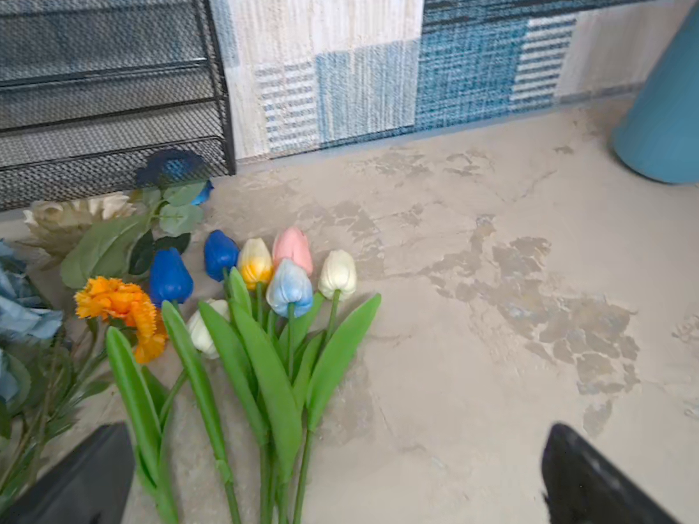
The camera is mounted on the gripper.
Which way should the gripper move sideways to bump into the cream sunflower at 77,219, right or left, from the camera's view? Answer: left
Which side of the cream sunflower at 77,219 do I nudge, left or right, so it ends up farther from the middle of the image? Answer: right
